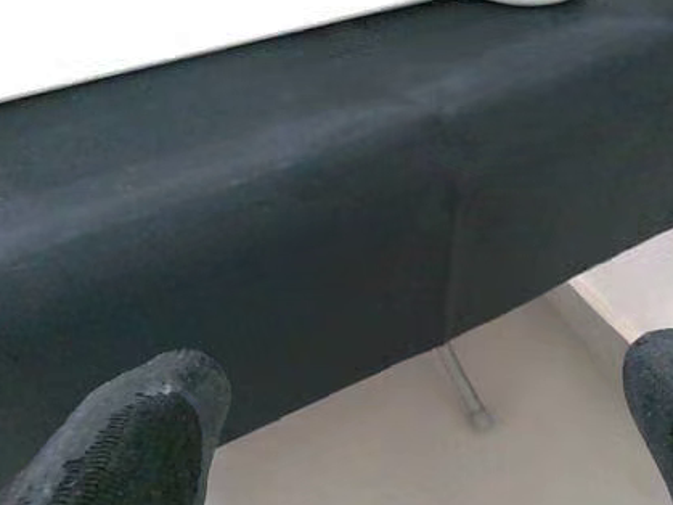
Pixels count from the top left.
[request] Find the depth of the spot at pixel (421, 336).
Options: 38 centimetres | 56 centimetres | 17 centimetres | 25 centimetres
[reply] 25 centimetres
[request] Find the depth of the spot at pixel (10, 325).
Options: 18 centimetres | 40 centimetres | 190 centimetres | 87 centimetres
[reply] 18 centimetres
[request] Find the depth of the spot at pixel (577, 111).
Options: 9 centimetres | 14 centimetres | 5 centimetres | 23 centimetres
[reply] 23 centimetres
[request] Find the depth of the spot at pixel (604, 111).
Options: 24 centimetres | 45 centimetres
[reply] 24 centimetres
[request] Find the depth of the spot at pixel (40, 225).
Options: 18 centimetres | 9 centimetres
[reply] 18 centimetres
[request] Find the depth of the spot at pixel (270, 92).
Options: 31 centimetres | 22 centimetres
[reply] 22 centimetres
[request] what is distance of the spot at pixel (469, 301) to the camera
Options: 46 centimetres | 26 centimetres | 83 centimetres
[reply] 26 centimetres
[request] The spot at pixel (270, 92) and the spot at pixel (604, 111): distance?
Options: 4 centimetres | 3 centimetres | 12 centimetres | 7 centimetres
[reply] 12 centimetres
